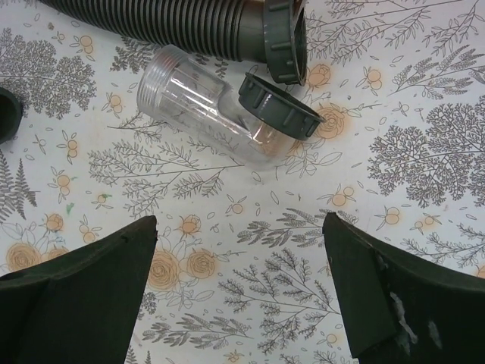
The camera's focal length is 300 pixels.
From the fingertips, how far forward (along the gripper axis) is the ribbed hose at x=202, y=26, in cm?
14.3

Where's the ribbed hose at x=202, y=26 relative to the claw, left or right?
left

